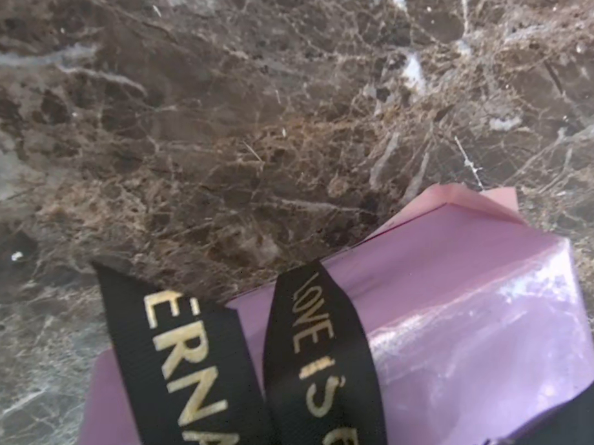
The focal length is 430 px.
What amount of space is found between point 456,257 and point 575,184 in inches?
4.59

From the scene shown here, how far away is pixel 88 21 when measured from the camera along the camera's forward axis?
160 mm

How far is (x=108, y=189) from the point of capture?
0.165 metres

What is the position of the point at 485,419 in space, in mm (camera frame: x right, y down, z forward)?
(48, 47, 102)

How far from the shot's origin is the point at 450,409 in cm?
10.1

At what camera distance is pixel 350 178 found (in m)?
0.173

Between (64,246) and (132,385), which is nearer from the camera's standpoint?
(132,385)

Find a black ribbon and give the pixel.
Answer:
(322,355)

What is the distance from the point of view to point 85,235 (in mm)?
166

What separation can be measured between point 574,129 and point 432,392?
150 mm

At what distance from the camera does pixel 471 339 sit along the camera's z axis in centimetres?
10.0

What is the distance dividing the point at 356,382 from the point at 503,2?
0.164 meters

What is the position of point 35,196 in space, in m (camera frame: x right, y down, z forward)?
(-0.083, -0.008, 0.163)

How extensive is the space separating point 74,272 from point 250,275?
0.058 meters

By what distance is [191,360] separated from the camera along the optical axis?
3.86 inches

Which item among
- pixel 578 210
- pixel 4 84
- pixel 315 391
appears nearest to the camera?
pixel 315 391

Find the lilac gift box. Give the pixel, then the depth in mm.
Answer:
[469, 316], 99 mm

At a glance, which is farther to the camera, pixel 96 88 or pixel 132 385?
pixel 96 88

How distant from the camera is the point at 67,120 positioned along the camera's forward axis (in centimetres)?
16.2
